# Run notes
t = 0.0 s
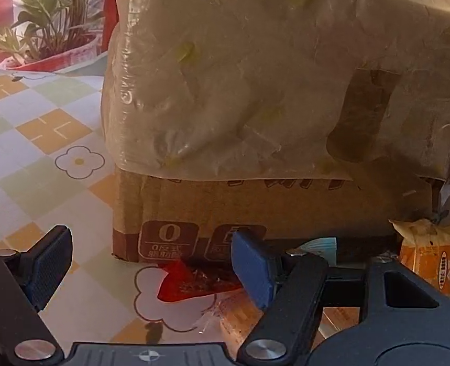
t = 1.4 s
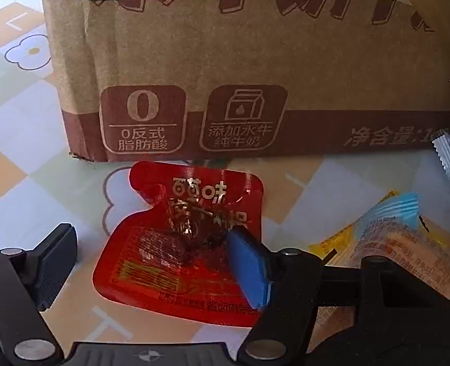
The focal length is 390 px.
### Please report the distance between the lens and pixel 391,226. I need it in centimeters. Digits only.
14.1

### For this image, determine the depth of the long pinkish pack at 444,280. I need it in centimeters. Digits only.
12.4

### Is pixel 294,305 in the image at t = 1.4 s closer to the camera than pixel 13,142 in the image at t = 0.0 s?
Yes.

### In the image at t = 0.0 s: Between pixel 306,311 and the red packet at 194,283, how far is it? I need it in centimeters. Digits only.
19.7

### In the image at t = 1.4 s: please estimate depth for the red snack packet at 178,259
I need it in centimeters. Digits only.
14.8

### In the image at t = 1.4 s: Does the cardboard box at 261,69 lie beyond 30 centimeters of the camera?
No.

